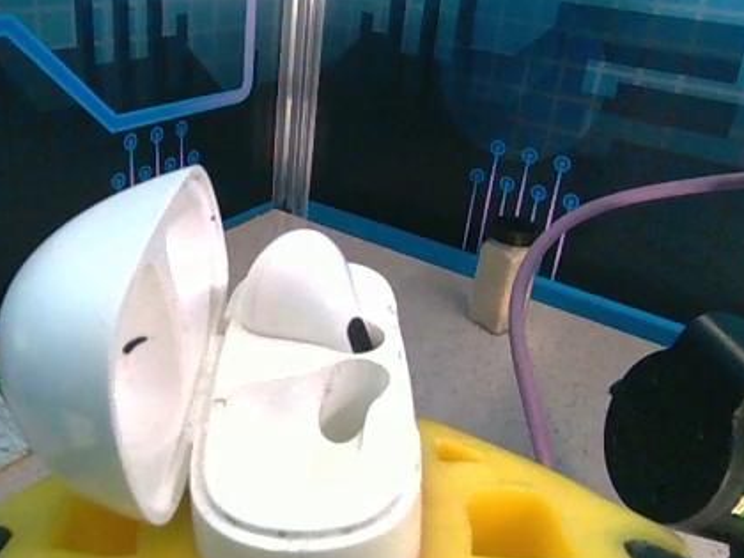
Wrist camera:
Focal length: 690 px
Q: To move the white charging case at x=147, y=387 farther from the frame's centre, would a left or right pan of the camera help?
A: right
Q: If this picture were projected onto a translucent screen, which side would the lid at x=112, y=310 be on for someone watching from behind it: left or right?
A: right
